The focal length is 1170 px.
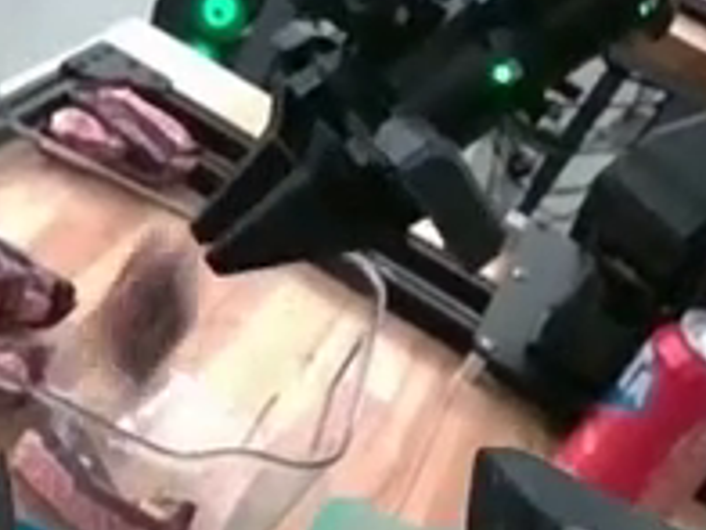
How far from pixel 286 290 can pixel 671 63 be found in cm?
109.8

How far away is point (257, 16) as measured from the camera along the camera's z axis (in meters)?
2.182

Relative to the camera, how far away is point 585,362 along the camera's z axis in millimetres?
722

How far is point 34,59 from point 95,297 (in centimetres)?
220.1

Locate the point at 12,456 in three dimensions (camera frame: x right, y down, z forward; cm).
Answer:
(-15.2, 8.5, 50.2)

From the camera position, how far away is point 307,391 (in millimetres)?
640

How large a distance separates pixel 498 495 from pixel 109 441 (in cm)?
41.8

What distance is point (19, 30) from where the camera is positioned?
9.044 feet

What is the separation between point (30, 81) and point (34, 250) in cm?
16.7

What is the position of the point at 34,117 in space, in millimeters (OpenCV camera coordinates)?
(-200, -93, 712)

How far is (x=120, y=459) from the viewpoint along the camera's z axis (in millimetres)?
500

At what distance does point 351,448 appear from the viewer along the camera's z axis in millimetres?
618

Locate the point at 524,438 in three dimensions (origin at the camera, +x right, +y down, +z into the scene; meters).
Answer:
(0.095, 0.101, 0.700)

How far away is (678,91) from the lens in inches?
66.12

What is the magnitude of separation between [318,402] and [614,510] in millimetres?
546

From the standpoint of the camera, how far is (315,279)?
733mm

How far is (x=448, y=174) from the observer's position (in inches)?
16.22
